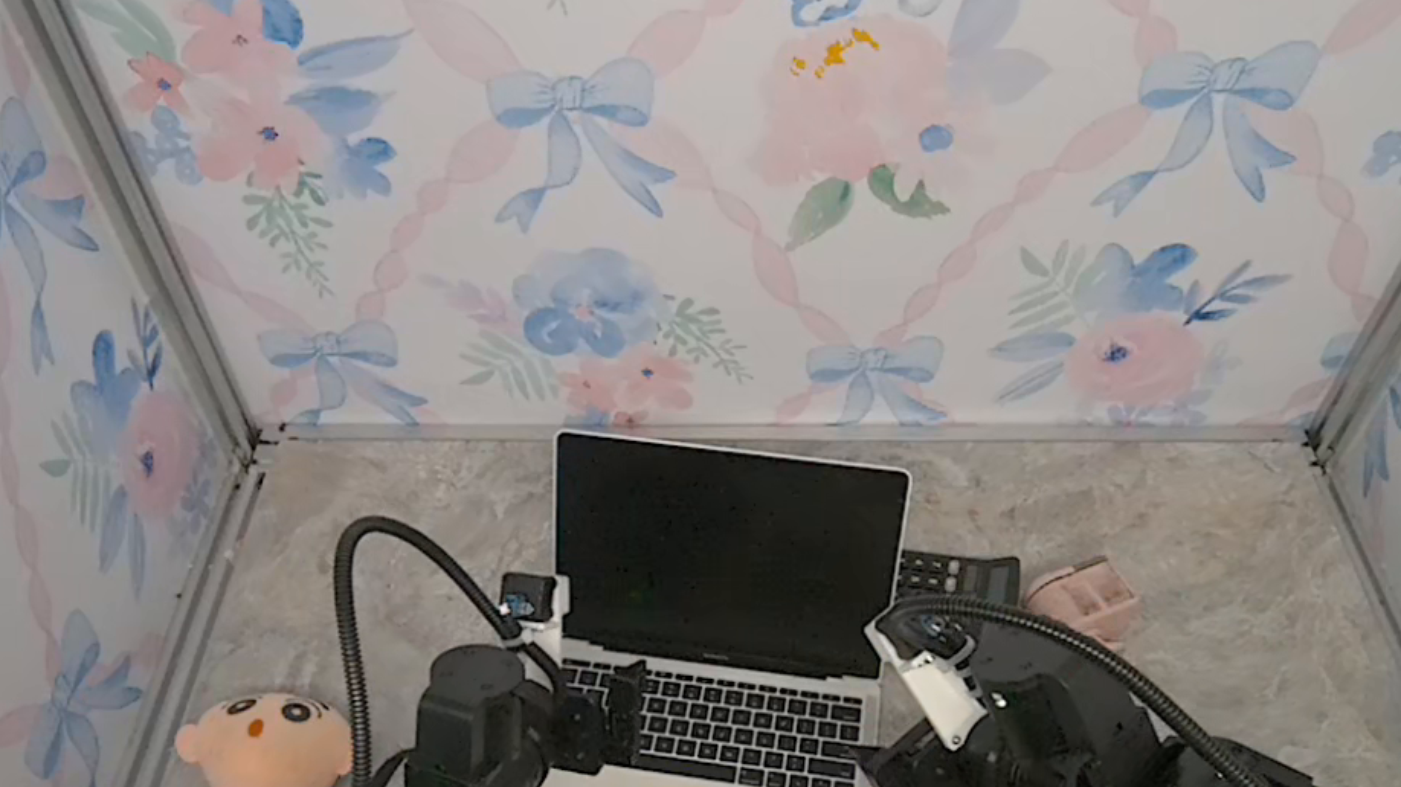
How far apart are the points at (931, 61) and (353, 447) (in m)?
0.697
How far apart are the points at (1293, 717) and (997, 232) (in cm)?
51.6
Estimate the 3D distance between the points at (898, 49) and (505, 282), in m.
0.427
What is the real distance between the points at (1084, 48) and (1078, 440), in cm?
42.3
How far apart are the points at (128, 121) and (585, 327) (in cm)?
43.5
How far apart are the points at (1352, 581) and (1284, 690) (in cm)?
16.3
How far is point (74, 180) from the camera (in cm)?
96.9
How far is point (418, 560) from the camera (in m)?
0.716
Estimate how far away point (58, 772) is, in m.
0.935
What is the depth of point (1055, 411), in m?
1.252
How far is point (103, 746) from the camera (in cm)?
100.5
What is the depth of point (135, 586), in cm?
106.6
